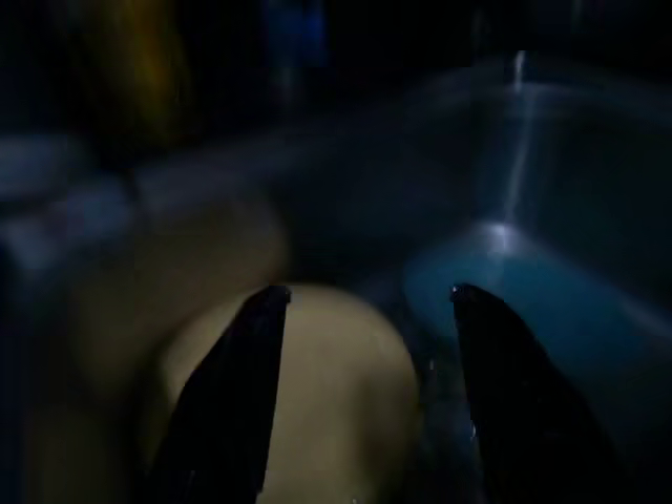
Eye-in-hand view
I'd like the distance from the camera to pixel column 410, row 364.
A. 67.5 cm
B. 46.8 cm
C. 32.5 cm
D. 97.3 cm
C. 32.5 cm
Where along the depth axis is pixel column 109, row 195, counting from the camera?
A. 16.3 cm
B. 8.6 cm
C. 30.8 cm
C. 30.8 cm
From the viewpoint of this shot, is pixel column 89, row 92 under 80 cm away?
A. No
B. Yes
B. Yes
